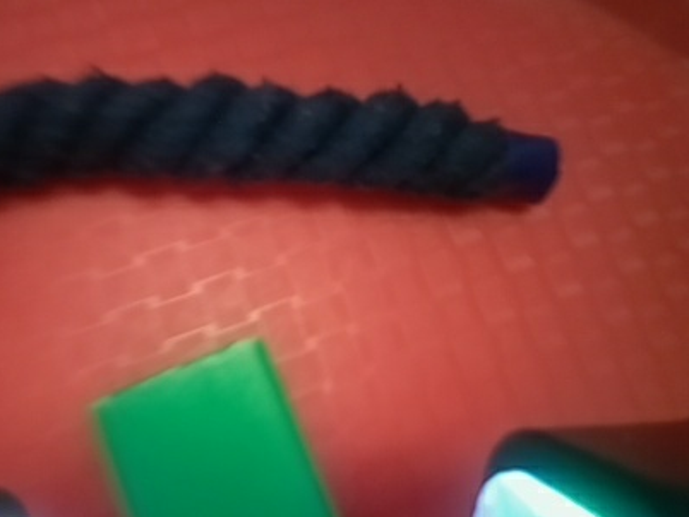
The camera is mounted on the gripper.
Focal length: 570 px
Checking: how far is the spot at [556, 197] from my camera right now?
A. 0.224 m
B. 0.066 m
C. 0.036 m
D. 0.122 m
D. 0.122 m
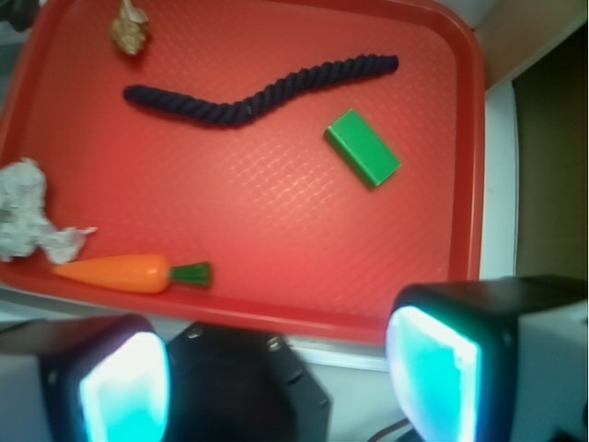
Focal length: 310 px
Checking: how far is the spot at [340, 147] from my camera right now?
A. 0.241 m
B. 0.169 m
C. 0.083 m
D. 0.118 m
A. 0.241 m
